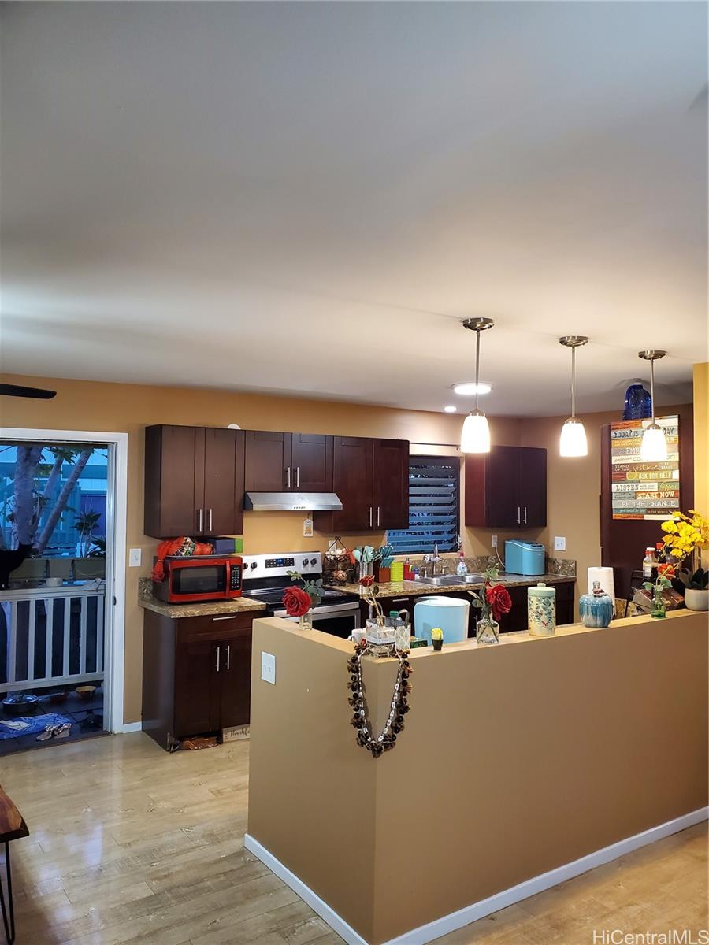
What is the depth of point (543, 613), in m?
3.072
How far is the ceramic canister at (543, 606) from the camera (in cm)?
313.4
